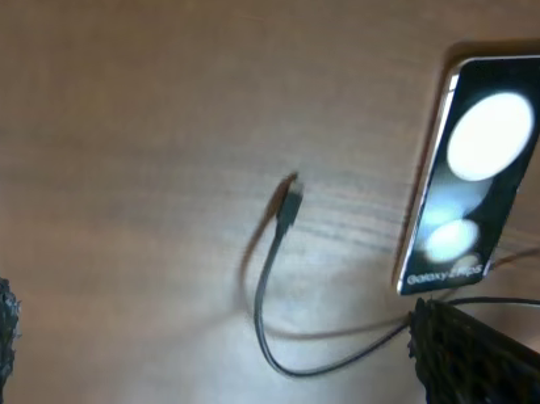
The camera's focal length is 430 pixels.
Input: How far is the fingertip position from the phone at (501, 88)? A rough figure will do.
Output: ~23 cm
